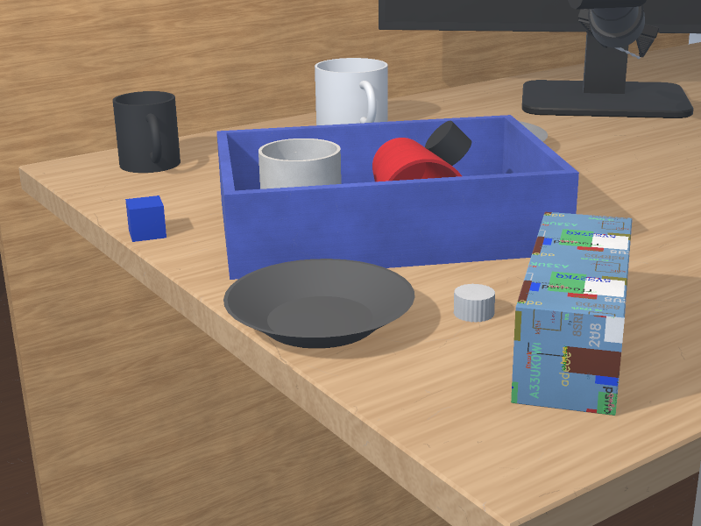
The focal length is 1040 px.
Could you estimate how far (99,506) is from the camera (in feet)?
4.877

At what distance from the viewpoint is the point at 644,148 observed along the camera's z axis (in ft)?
3.954

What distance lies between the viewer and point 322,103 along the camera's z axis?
127.5cm

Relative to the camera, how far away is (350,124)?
103.6 centimetres

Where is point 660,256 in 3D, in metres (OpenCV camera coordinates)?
(0.269, -0.006, 0.900)

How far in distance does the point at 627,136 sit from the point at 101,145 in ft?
2.155

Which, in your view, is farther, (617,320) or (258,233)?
(258,233)

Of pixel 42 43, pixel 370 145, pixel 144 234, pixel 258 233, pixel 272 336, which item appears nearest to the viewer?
pixel 272 336

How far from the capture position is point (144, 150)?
3.740 feet

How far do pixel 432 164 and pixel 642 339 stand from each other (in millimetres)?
313

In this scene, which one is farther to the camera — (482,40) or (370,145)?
(482,40)

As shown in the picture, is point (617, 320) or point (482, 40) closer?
point (617, 320)

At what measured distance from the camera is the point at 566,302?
649 millimetres

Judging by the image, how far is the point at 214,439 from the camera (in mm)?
1567

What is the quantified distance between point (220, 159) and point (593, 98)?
2.137 feet

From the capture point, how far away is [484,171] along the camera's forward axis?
1071 millimetres

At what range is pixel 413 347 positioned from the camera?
2.455ft

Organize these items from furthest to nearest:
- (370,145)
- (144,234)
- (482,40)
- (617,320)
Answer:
(482,40) > (370,145) > (144,234) > (617,320)

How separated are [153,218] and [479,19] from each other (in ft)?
2.099

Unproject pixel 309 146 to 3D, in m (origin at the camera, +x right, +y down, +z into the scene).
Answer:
(-0.038, -0.107, 0.955)

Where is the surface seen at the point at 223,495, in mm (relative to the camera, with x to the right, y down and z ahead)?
(-197, 362, 1612)

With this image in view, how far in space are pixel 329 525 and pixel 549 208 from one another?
1029mm

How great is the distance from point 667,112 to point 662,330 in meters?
0.634
